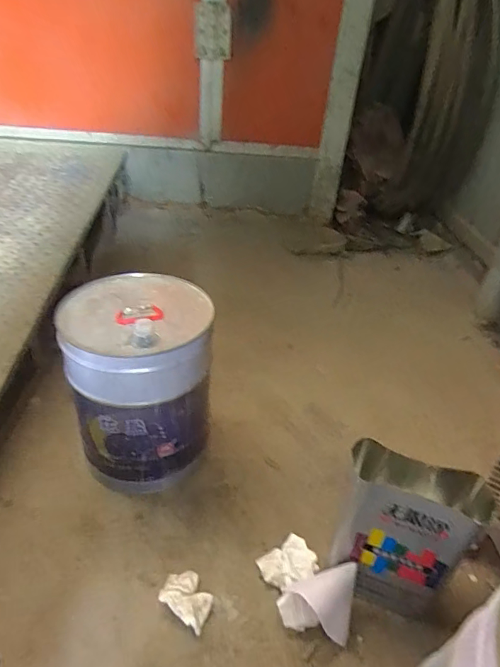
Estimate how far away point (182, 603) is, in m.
0.690
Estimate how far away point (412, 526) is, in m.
0.627
